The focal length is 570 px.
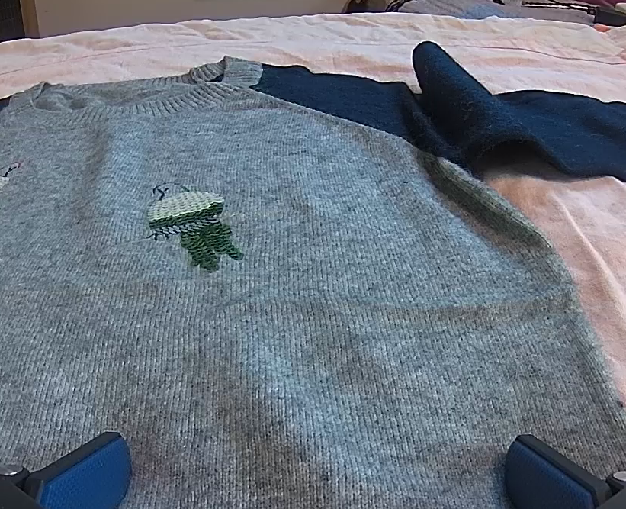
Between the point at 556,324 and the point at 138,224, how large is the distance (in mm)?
173

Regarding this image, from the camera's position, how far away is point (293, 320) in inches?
7.55

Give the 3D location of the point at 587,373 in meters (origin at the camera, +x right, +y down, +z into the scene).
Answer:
(0.086, 0.036, 0.161)

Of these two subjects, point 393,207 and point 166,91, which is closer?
point 393,207

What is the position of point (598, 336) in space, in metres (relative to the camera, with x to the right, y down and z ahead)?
(0.097, 0.026, 0.174)

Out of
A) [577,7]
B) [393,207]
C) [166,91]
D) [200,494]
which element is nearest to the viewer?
[200,494]

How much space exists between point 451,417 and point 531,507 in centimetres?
4.7

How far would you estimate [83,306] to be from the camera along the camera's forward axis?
19.4cm

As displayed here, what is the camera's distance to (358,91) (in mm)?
379

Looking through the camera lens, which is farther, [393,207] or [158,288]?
[393,207]

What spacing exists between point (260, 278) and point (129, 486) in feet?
0.310

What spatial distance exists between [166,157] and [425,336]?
0.586ft

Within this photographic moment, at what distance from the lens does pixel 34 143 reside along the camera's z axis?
1.051 feet

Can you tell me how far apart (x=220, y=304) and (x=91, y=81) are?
33.5cm

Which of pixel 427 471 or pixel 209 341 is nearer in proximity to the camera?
pixel 427 471

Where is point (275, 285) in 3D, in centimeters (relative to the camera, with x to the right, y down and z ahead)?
(-1.4, 1.1, 20.7)

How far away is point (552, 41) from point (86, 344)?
0.554m

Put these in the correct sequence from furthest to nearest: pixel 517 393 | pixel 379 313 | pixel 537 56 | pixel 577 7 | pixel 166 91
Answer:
pixel 577 7
pixel 537 56
pixel 166 91
pixel 379 313
pixel 517 393

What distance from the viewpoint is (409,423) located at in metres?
0.155

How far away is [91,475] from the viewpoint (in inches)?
4.34

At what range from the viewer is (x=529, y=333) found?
0.180m

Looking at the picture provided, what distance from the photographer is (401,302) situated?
0.199 meters

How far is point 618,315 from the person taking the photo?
181mm
